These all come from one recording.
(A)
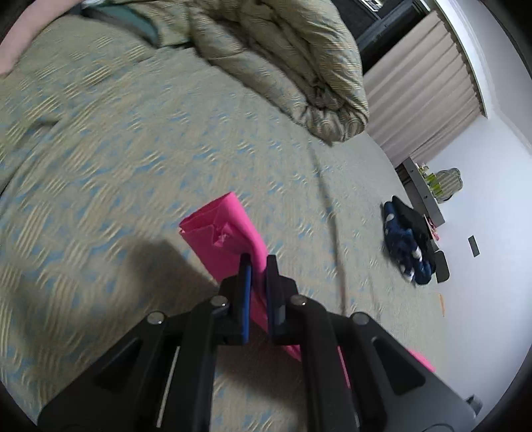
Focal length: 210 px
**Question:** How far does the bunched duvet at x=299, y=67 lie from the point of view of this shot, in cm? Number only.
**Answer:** 47.6

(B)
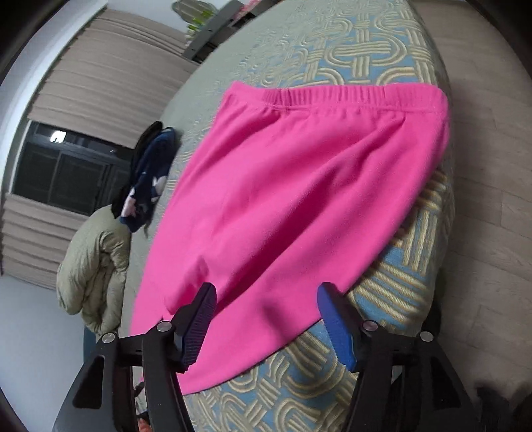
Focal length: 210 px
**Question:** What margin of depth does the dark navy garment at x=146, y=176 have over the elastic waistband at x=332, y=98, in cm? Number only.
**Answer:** 32.5

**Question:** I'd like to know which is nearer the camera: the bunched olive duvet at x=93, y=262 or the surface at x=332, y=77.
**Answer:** surface at x=332, y=77

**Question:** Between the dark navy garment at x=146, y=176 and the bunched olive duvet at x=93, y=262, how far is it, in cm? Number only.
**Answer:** 60.2

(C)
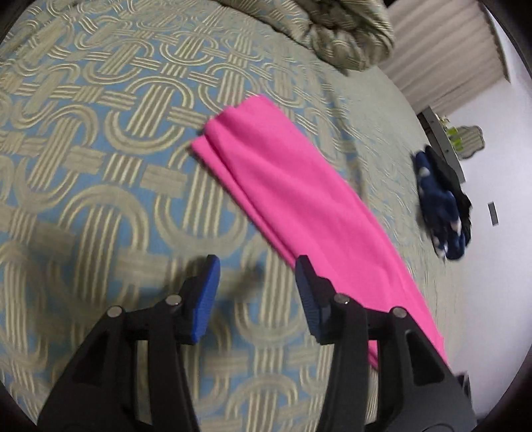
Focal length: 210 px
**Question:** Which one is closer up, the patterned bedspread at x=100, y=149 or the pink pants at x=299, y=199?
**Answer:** patterned bedspread

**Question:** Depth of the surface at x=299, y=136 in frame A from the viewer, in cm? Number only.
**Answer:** 51.5

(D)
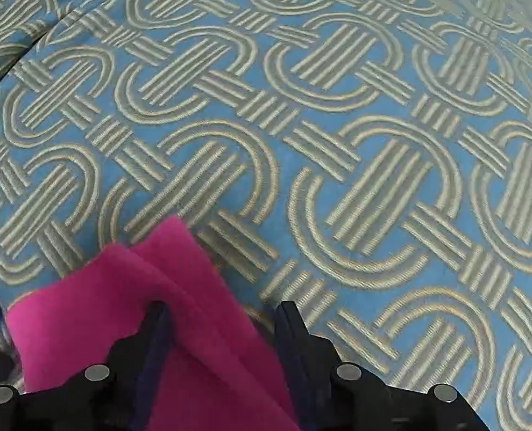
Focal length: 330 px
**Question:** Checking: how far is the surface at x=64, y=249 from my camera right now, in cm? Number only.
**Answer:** 15.9

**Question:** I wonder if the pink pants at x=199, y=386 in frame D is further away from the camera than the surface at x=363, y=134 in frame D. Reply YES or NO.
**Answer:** NO

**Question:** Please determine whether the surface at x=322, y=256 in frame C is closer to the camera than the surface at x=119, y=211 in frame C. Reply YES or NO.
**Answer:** NO

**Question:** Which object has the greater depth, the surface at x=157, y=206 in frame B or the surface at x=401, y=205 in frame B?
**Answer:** surface at x=157, y=206 in frame B

